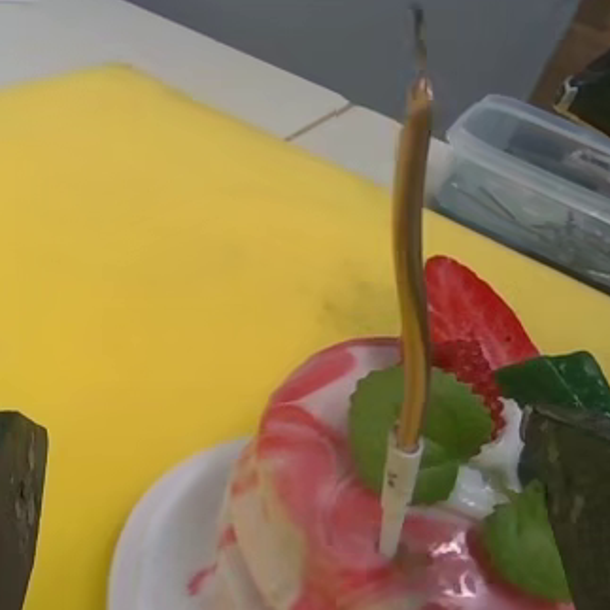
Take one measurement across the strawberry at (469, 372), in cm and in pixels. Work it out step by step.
True size: about 1.6 cm
Opposite edges: (445, 343), (501, 409)
Size in pixels = sqrt((501 - 445)^2 + (409 - 343)^2) = 87 px
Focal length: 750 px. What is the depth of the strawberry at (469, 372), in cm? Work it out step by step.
Depth = focal length * true size / size in pixels = 750 * 1.6 / 87 = 13.8 cm
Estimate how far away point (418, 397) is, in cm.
11.4
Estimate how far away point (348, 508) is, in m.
0.128
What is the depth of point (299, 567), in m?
0.129
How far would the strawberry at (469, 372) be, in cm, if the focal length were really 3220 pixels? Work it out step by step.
Depth = focal length * true size / size in pixels = 3220 * 1.6 / 87 = 59.2 cm
